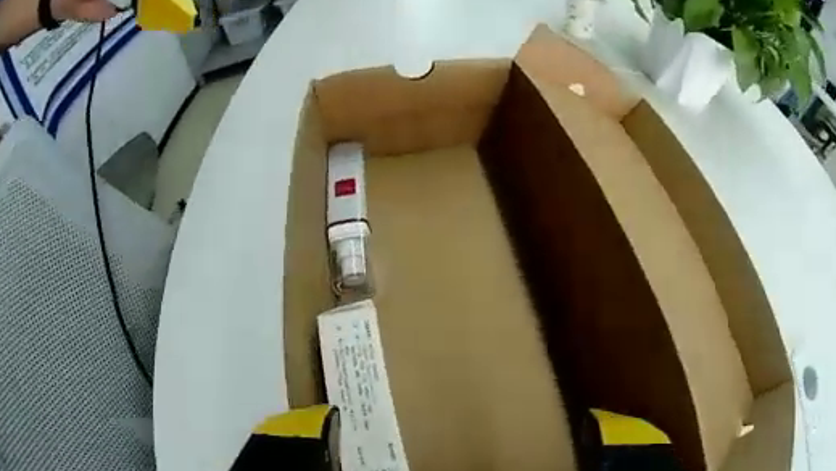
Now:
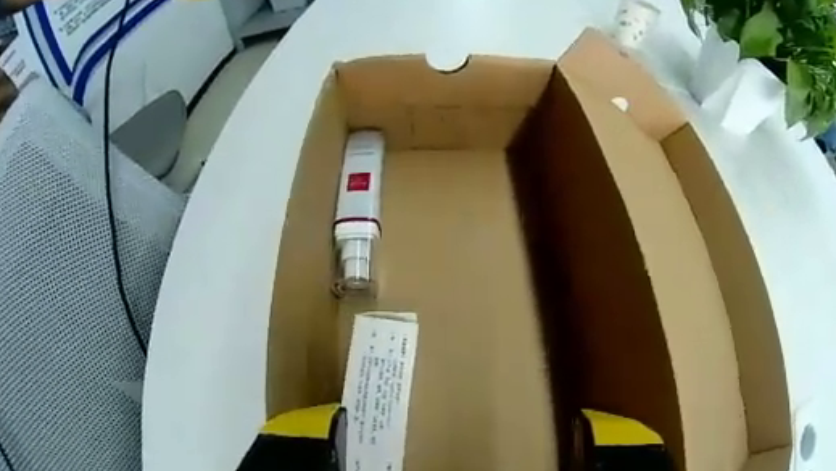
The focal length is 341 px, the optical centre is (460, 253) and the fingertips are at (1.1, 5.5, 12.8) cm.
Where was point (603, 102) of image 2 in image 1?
[562, 90]
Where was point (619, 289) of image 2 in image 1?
[603, 261]
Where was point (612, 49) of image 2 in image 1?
[564, 41]
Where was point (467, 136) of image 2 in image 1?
[439, 136]
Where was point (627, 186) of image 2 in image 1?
[597, 165]
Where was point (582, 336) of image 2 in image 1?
[572, 307]
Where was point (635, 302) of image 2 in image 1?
[622, 272]
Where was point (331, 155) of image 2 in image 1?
[316, 166]
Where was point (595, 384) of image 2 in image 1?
[591, 353]
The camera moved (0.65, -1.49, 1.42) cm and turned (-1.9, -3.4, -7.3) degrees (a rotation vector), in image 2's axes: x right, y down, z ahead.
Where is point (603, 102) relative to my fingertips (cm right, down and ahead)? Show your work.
Same point in image 1: (562, 90)
Lens distortion: too large to triangulate
Depth by eye ~ 21.4 cm
Right of the camera ~ 10.4 cm
Down from the camera ~ -11.0 cm
From the fingertips = (right, down, depth) - fingertips = (10.4, -11.0, 21.4) - (1.1, 5.5, 12.8) = (9.3, -16.5, 8.6) cm
Between the fingers? no
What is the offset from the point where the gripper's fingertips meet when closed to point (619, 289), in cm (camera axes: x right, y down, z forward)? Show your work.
Same point in image 1: (603, 261)
Lens distortion: too large to triangulate
Depth by eye ~ 15.2 cm
Right of the camera ~ 7.7 cm
Down from the camera ~ 1.7 cm
From the fingertips = (right, down, depth) - fingertips = (7.7, 1.7, 15.2) - (1.1, 5.5, 12.8) = (6.6, -3.8, 2.4) cm
Between the fingers? no
